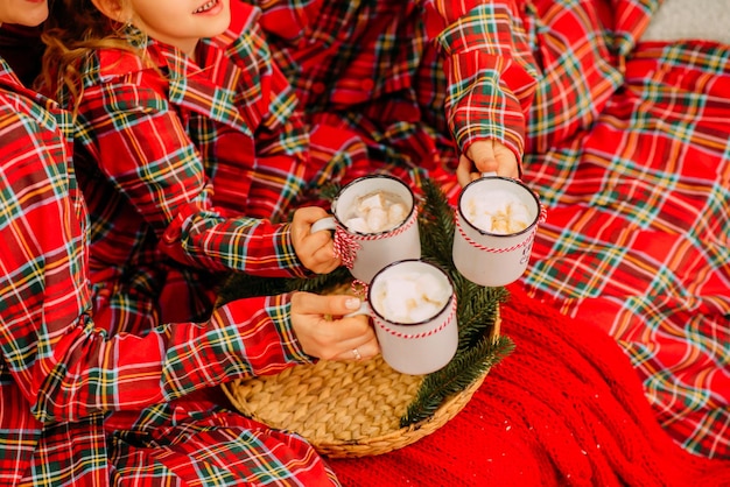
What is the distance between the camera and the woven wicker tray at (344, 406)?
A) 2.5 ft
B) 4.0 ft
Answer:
B)
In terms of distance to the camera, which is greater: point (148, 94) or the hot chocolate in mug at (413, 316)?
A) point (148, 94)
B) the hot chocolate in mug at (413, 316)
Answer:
A)
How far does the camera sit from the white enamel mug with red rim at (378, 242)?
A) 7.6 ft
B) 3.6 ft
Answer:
B)
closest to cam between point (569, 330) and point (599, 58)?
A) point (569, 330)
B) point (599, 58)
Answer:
A)
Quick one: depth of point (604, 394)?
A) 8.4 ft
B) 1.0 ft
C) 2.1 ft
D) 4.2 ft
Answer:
D)
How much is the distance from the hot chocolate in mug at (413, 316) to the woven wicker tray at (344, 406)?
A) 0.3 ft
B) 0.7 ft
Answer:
B)
